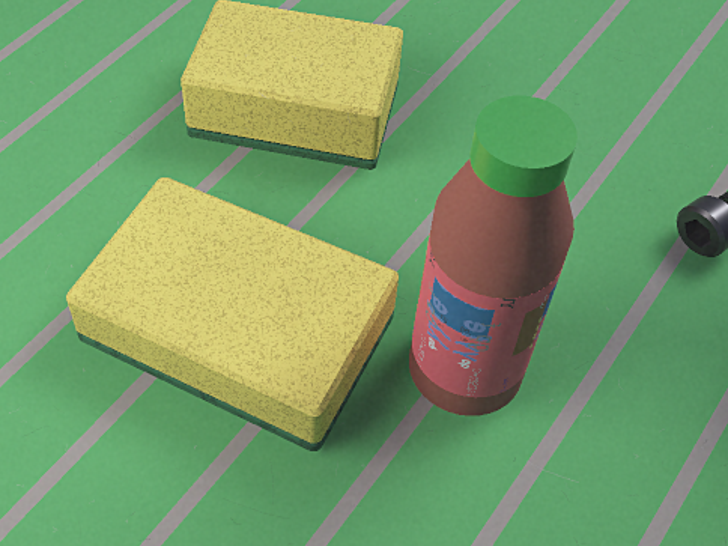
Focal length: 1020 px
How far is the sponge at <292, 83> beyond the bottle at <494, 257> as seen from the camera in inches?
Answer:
5.1
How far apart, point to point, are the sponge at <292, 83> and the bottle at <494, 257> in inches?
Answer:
6.6
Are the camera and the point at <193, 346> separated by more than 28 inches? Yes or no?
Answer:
No.
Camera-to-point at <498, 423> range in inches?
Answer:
15.9
